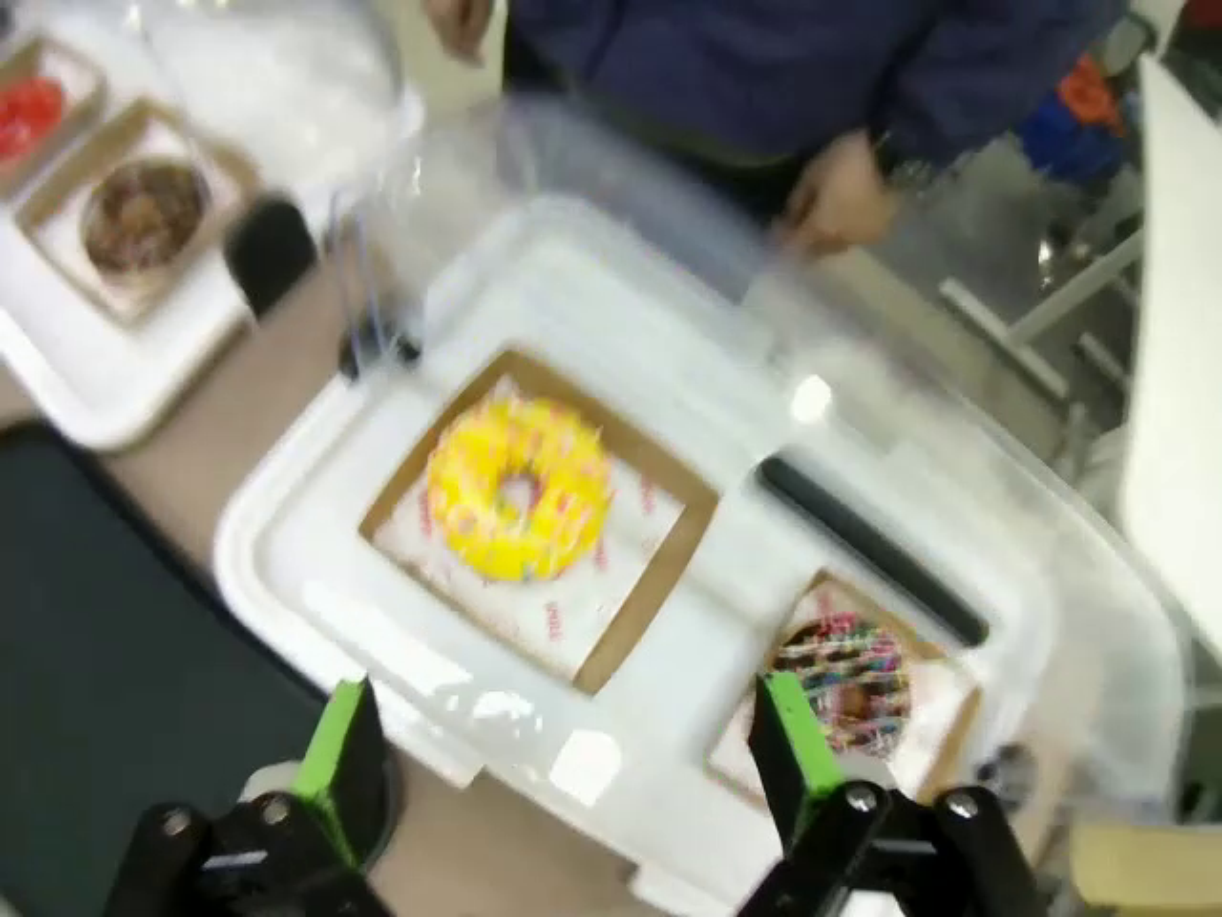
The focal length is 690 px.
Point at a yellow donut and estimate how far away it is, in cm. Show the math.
Location: (520, 472)
Endpoints: (428, 489), (610, 489)
Span in pixels = 610 - 428 = 182 px
Real span ≈ 9.1 cm
Depth = focal length * real span / span in pixels = 690 * 9.1 / 182 = 34.5 cm
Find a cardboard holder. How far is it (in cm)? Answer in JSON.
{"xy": [117, 138], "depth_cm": 35.8}
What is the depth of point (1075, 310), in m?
1.737
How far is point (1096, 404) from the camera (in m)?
1.652
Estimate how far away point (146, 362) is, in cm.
33.7
